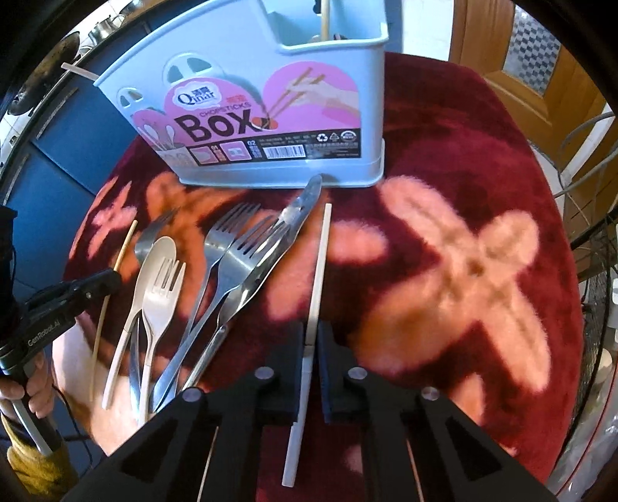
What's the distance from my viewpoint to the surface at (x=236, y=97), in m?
Roughly 0.094 meters.

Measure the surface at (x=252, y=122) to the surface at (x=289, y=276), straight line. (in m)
Estimated: 0.091 meters.

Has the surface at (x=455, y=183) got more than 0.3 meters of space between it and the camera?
no

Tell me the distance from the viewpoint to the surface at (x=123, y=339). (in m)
The depth is 0.133 meters.

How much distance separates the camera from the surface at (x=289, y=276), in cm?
13.9 centimeters from the camera.

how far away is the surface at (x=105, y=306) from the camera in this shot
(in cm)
15.6 centimeters.

